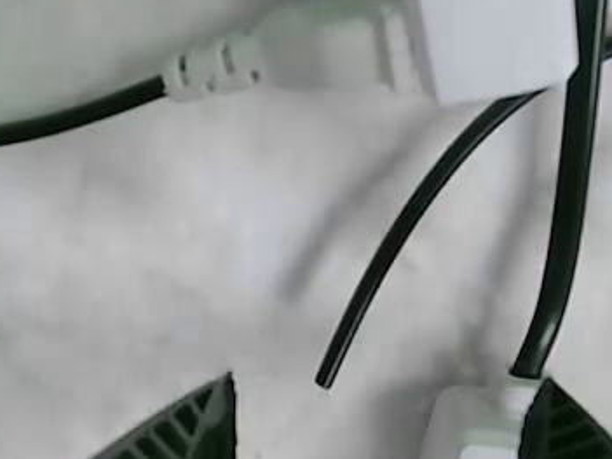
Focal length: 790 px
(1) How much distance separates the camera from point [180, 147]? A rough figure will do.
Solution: Maybe 14 cm.
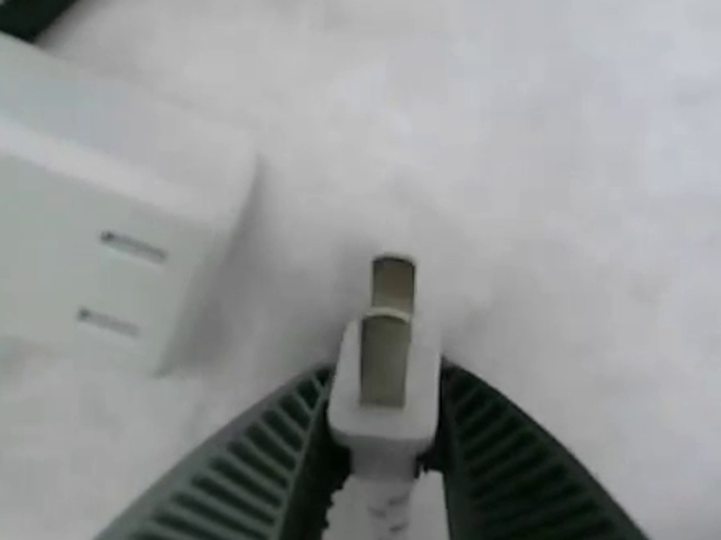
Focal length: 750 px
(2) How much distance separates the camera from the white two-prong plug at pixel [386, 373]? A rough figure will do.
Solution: Maybe 11 cm.
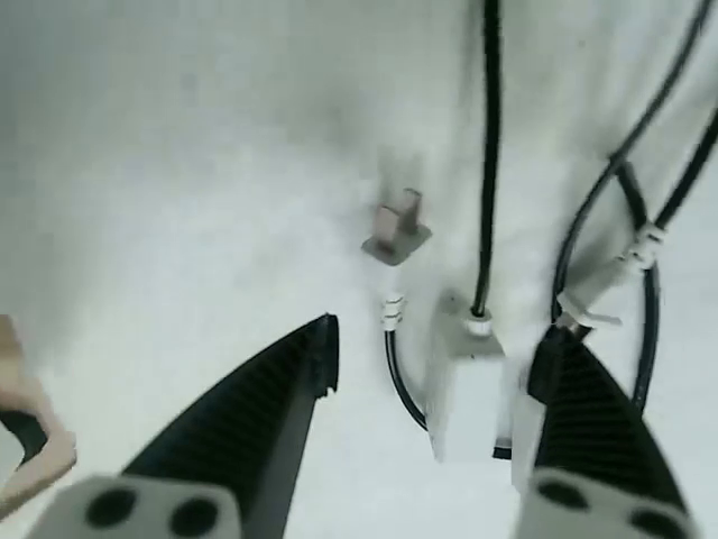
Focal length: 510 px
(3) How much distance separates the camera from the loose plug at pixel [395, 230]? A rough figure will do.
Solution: Maybe 16 cm.
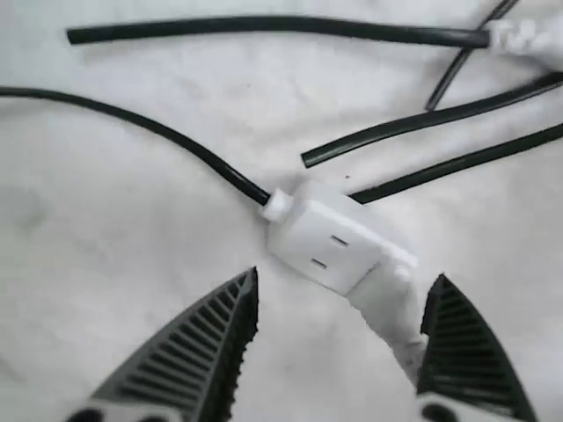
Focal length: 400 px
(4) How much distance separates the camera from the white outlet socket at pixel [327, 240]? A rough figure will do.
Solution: Maybe 14 cm.
